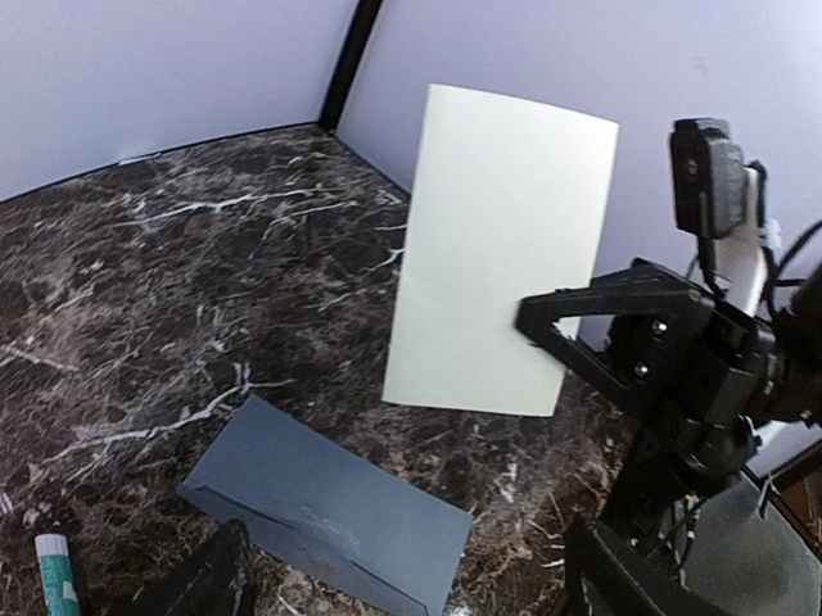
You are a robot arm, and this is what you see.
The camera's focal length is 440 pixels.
to reach the glue stick the gripper should move how much each direction in its frame
(in centimeters) Number only. Count right and down and forward as positive. -> [-23.0, +13.4, +5.3]
What's the forward offset of the envelope at (347, 522) from the fingertips along the tool axis? (in centimeters) Number only. -> 15.5
I need to center on the envelope at (347, 522). Shift left or right? -> left
